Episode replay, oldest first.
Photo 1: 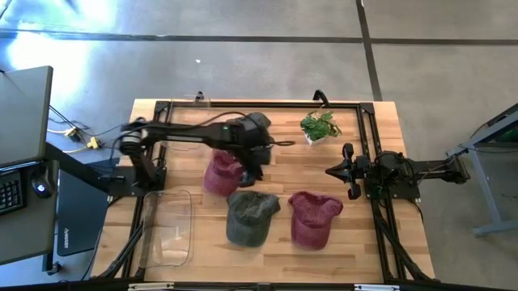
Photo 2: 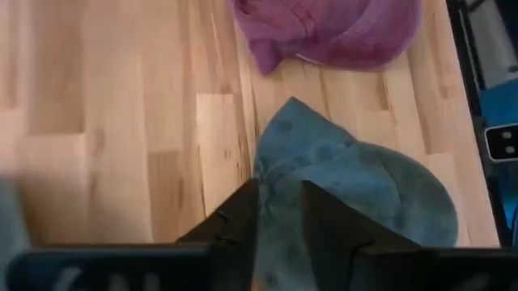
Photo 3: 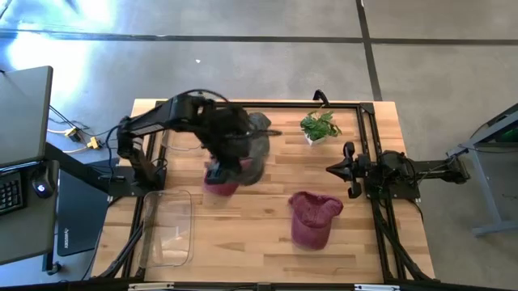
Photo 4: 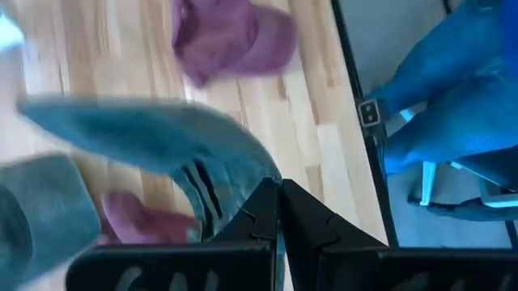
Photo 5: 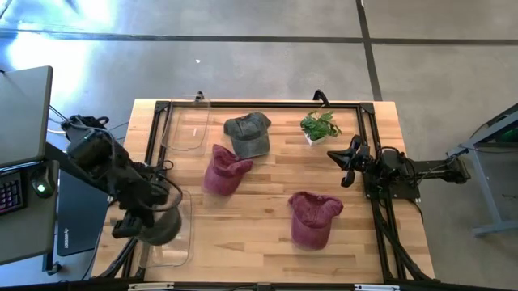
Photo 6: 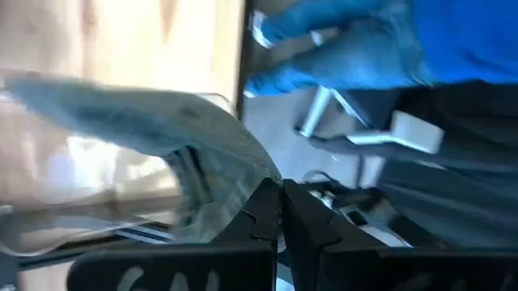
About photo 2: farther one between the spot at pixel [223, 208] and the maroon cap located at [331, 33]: the maroon cap located at [331, 33]
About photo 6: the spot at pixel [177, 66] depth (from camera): 40.7 centimeters
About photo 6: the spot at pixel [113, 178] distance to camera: 38.9 centimeters
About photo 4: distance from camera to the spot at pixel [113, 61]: 42.1 centimeters
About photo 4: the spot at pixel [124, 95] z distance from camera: 41.7 centimeters
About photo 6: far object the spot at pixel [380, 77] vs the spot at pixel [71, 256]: the spot at pixel [380, 77]
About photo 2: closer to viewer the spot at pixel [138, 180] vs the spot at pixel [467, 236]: the spot at pixel [138, 180]
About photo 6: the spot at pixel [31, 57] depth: 31.5 centimeters
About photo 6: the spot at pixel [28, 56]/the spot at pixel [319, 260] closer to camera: the spot at pixel [319, 260]
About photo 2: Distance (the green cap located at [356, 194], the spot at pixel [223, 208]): 16.6 centimeters
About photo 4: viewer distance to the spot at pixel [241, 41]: 43.0 centimeters
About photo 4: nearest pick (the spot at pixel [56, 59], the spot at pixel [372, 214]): the spot at pixel [56, 59]
